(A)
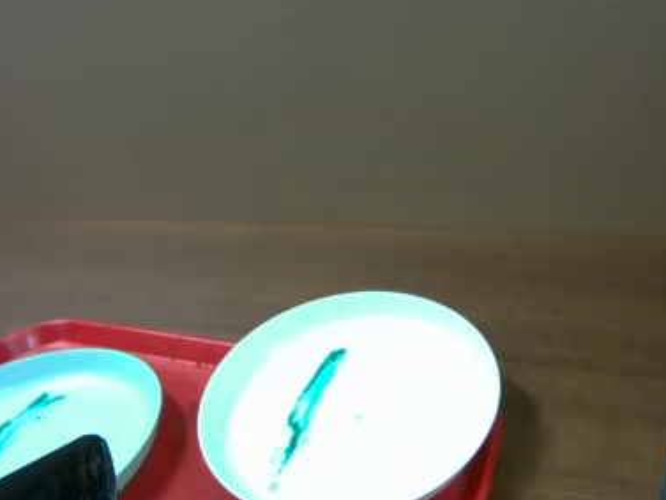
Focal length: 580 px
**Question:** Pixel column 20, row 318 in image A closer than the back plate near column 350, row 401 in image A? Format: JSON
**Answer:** {"estimate": false}

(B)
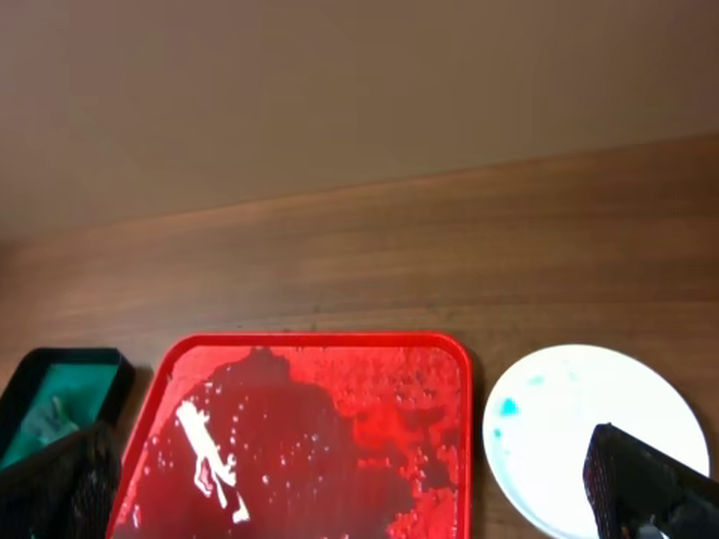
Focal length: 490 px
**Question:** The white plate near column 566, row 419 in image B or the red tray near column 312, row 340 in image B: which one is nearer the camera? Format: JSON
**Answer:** {"estimate": "white plate"}

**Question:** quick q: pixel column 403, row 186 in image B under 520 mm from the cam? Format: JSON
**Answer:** {"estimate": false}

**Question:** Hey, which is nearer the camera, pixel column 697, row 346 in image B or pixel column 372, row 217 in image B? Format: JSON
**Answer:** {"estimate": "pixel column 697, row 346 in image B"}

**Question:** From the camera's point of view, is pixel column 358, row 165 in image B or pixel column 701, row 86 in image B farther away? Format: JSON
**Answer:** {"estimate": "pixel column 358, row 165 in image B"}

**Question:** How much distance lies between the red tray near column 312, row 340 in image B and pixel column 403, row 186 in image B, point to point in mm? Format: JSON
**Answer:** {"estimate_mm": 281}

